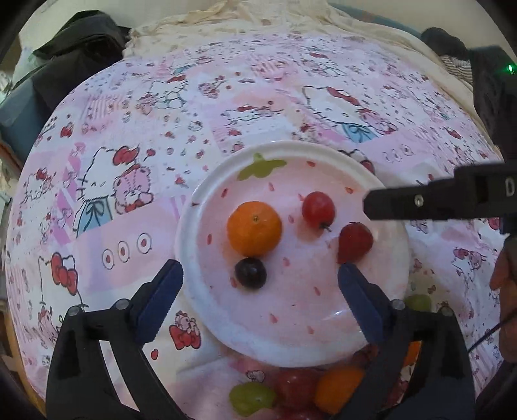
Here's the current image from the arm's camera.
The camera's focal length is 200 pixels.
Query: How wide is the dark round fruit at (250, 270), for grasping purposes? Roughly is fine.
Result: I'd put it at 2 cm.
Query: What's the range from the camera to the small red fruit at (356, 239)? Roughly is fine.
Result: Looks like 15 cm.
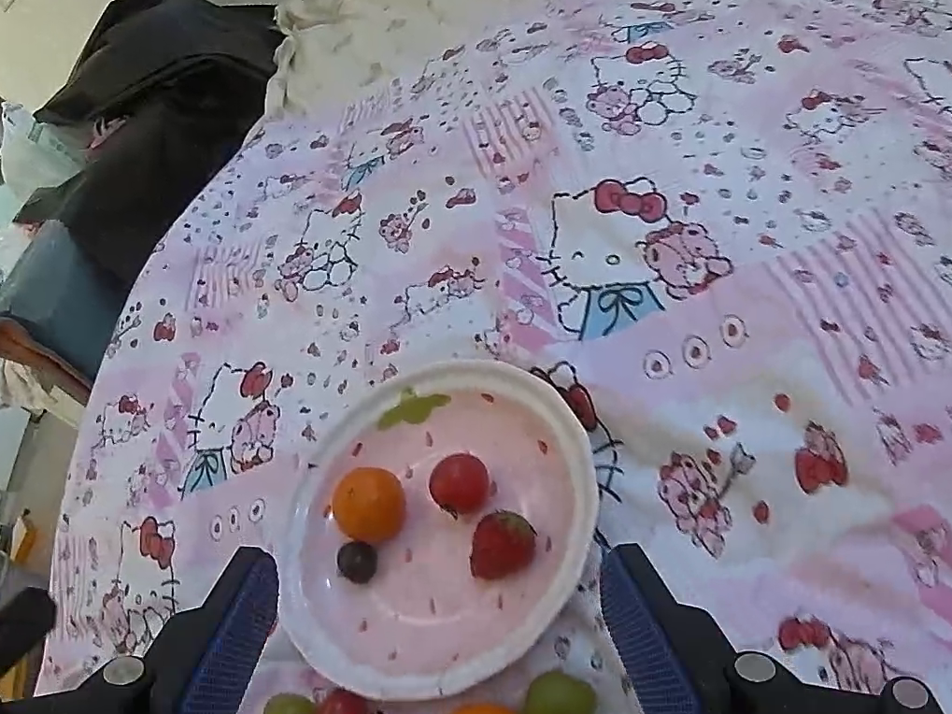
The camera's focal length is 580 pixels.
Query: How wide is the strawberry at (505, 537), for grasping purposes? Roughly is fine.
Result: I'd put it at 3 cm.
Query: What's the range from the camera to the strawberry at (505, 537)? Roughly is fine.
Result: Looks like 27 cm.
